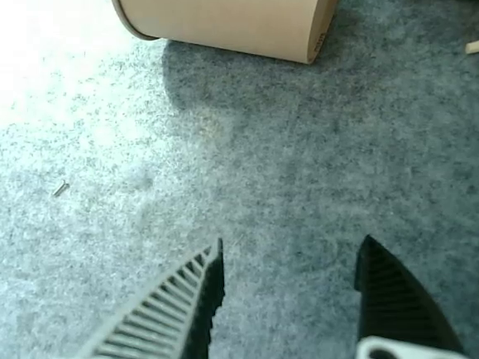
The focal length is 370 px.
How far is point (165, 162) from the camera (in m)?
0.176
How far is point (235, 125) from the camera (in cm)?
16.9
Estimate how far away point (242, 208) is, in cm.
15.9
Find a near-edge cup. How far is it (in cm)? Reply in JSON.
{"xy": [222, 17], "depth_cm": 14.8}
